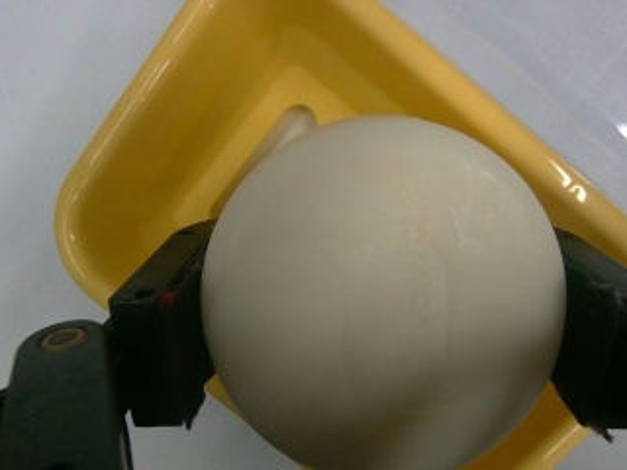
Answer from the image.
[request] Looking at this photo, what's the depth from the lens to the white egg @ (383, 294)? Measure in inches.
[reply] That's 2.7 in.
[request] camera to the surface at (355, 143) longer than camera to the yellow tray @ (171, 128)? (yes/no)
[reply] No
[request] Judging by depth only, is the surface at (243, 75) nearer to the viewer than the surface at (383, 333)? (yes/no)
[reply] No
